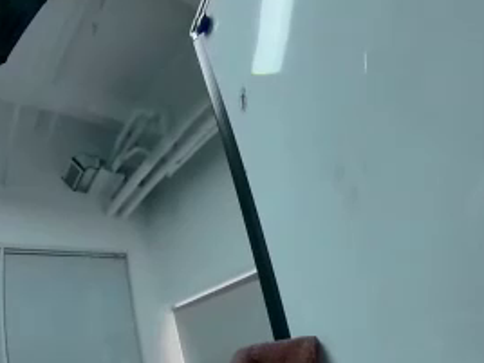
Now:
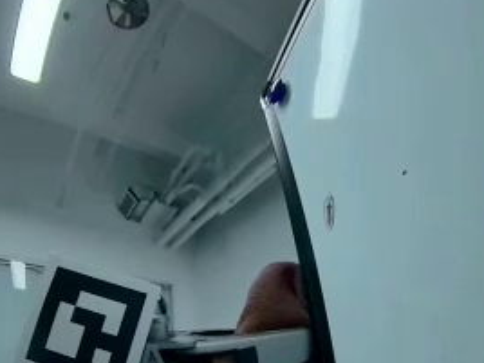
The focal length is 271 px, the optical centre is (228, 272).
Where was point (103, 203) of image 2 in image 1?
[48, 176]
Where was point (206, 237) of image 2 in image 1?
[157, 202]
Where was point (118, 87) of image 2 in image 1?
[55, 55]
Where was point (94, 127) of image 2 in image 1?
[33, 98]
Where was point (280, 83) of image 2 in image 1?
[205, 17]
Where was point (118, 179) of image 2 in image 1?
[61, 150]
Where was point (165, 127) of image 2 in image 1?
[106, 92]
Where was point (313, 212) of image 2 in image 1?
[231, 107]
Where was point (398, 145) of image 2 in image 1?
[282, 32]
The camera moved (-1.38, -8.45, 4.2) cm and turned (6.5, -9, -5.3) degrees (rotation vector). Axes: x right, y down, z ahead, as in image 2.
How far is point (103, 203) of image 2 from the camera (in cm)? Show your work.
Match in image 1: (48, 176)
Lens distortion: too large to triangulate
Depth by eye ~ 256.1 cm
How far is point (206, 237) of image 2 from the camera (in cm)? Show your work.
Match in image 1: (157, 202)
Lens distortion: small
Without the rotation = (157, 202) rotated by (-6.5, 9, 5.3) degrees = (207, 231)
Disparity in y = 231 - 237 = -6 px, too small to triangulate
Depth by eye ~ 288.6 cm
